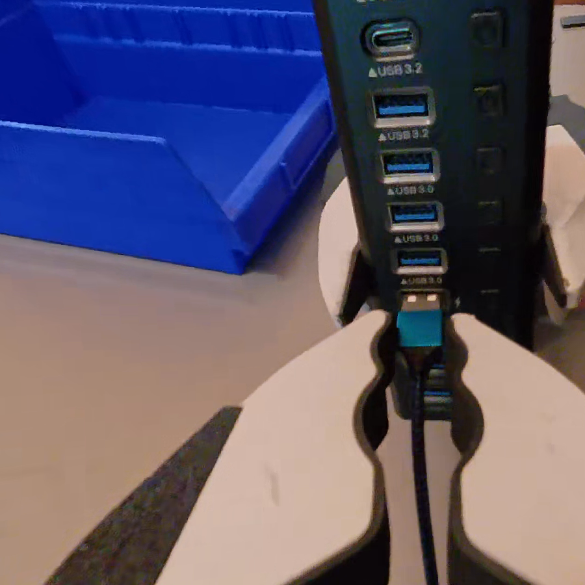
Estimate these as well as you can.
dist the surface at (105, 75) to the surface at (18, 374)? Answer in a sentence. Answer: In the real scene, the surface at (105, 75) and the surface at (18, 374) are separated by 318 mm, point to point.
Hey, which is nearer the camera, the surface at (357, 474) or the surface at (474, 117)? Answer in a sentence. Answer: Weighing the surface at (357, 474) against the surface at (474, 117) for camera distance, the nearer is the surface at (357, 474).
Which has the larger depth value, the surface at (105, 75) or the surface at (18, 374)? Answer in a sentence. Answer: Between the surface at (105, 75) and the surface at (18, 374), the one lying at greater depth is the surface at (105, 75).
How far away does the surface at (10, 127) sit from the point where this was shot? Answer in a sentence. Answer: The camera is separated from the surface at (10, 127) by 330 mm.
